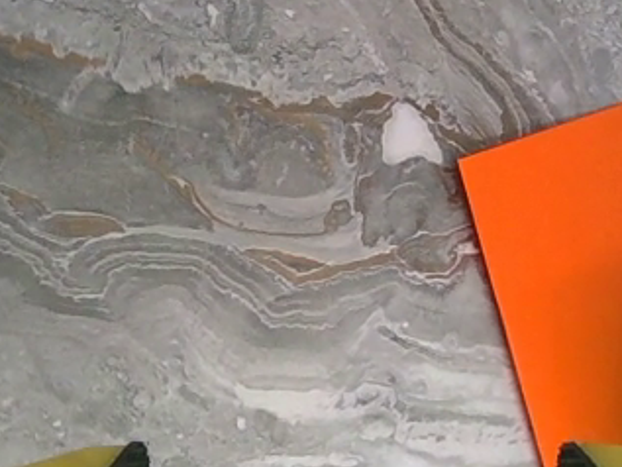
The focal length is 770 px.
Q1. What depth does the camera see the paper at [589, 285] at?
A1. 246 mm.

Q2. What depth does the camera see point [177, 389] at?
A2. 172 mm.

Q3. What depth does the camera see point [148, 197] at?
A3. 173 mm.

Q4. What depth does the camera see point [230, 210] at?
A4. 183 mm.

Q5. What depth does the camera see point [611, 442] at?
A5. 245 mm.

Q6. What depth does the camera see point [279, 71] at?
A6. 194 mm.

